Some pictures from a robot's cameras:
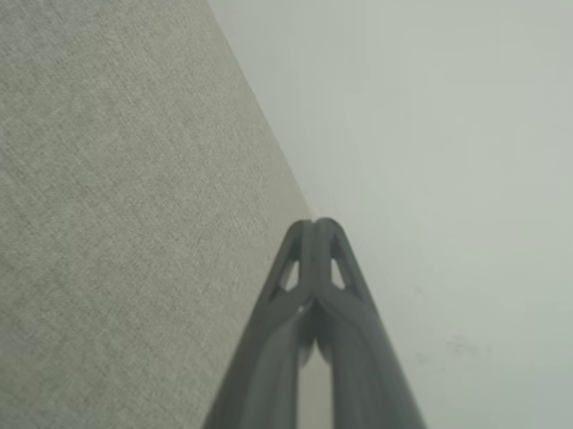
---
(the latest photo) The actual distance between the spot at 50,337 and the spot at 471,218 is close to 654 millimeters.
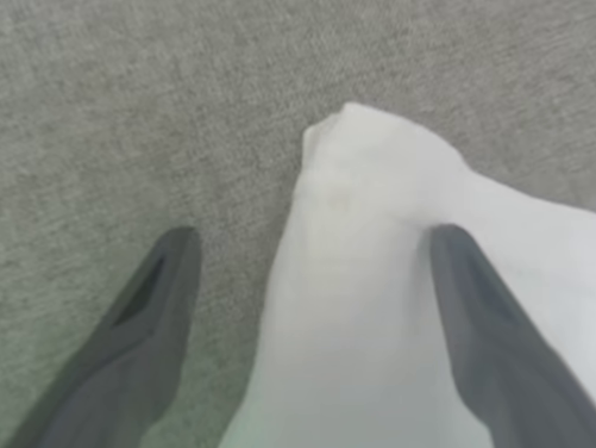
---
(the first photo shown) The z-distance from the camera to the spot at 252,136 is 378 millimeters.
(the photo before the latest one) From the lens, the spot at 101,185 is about 209 millimeters away.
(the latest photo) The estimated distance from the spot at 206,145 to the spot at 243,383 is 51 millimeters.
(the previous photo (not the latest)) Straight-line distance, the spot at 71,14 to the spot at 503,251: 714 millimeters.
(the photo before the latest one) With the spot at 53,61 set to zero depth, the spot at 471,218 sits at 494 millimeters.
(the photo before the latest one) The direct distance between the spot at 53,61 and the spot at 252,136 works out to 193 millimeters.
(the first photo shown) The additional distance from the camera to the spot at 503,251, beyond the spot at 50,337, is 552 millimeters.
